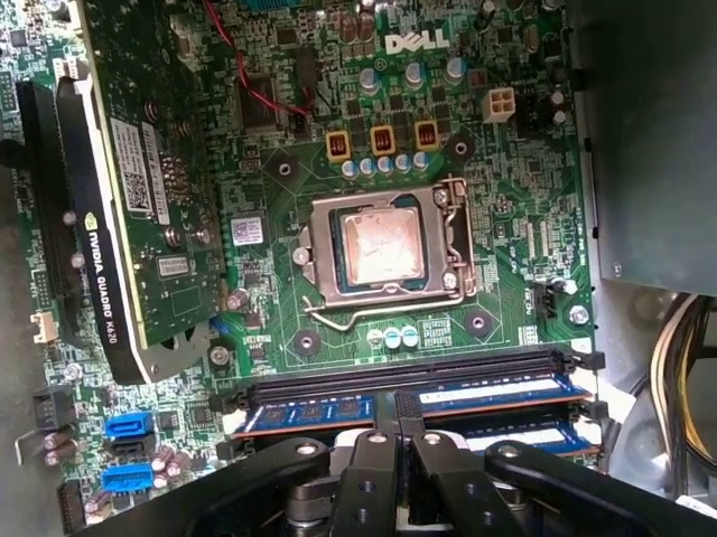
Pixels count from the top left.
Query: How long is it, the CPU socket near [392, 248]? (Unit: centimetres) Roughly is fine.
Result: 7 cm
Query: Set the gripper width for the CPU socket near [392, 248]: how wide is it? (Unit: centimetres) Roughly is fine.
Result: 5 cm
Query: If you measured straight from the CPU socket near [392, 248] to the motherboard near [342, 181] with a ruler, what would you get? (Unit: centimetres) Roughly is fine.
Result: 4 cm
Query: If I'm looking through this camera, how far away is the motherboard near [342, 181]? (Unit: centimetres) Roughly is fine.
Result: 19 cm
